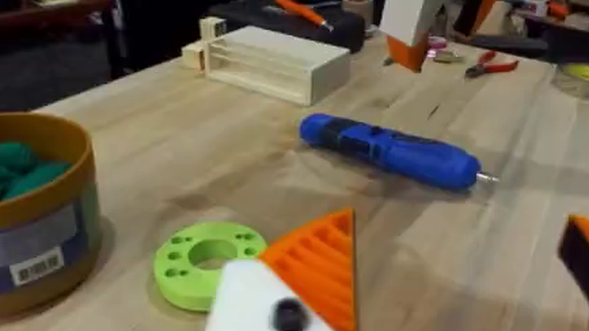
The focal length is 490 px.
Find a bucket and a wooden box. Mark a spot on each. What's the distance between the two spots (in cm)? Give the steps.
Bucket: at (3, 254), depth ≈ 31.0 cm
Wooden box: at (284, 65), depth ≈ 67.7 cm
Offset in the image plane ≈ 25.1 cm
Depth offset = 67.7 − 31.0 = 36.7 cm
Straight-line distance = √(offset in the image plane² + depth offset²) = √(25.1² + 36.7²) = 44.5 cm
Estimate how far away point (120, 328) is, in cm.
34.5
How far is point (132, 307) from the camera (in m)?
0.362
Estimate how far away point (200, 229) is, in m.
0.408
